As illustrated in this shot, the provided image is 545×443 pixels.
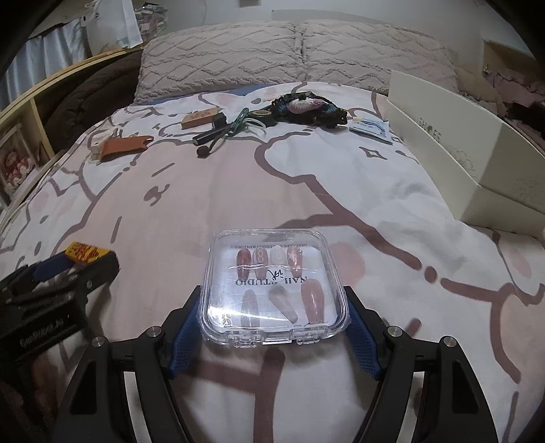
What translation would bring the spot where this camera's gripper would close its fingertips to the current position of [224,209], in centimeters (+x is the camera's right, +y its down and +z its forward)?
(-4.3, -5.8, 4.4)

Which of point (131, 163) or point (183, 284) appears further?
point (131, 163)

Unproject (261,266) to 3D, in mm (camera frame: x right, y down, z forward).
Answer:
(-7, 17, 109)

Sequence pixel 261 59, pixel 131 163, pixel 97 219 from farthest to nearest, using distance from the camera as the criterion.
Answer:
pixel 261 59, pixel 131 163, pixel 97 219

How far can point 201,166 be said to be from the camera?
230 millimetres

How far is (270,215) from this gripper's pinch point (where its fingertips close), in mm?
62

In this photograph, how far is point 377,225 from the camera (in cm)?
15.1

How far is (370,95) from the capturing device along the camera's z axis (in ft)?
1.209

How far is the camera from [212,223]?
0.163 m

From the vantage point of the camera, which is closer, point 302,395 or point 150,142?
point 302,395

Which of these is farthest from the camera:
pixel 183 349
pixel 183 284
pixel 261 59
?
pixel 261 59

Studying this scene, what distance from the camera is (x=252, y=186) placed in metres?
0.191

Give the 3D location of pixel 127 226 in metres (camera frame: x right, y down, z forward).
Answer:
(-0.142, -0.009, 0.168)

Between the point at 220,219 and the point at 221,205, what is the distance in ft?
0.057

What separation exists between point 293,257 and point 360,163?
15.6 cm

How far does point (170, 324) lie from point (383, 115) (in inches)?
19.17

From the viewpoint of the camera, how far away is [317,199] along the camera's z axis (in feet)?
0.568

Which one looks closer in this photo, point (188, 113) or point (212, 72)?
point (188, 113)

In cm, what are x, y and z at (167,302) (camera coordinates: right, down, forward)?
(-6.9, 4.3, 11.7)

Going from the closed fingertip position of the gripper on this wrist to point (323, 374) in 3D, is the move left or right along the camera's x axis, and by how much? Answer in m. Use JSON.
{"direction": "right", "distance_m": 0.023}

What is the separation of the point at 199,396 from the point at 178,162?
26.1 cm

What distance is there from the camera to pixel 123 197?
0.200 meters

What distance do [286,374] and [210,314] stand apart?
0.158 ft

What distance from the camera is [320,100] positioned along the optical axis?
0.258m

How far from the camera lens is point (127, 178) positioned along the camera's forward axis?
230 millimetres

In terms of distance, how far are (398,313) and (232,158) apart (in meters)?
0.224

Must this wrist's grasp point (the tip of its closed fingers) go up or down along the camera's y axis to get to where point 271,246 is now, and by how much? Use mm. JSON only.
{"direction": "up", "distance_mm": 30}
